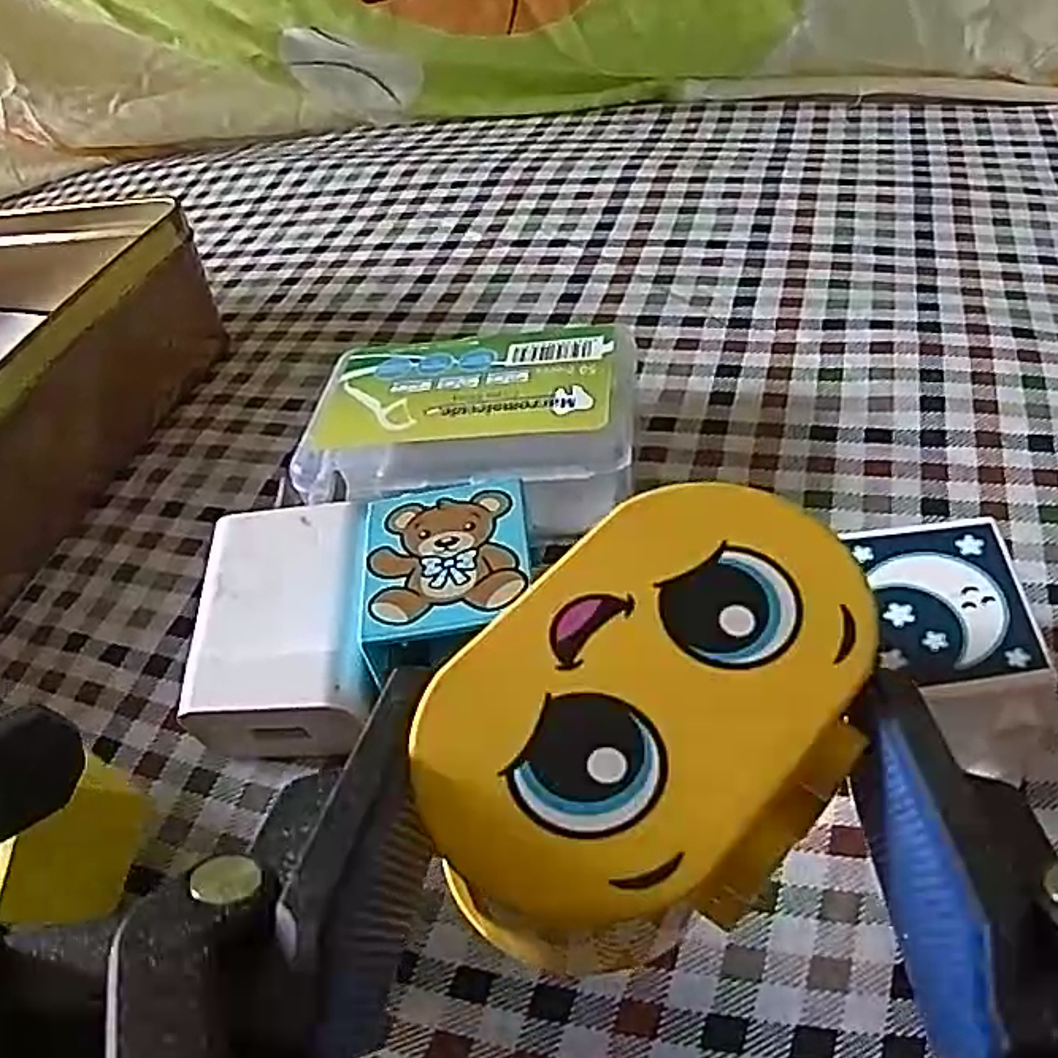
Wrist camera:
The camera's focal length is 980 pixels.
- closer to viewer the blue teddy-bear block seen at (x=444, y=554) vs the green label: The blue teddy-bear block
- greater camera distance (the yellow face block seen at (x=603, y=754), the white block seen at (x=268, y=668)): The white block
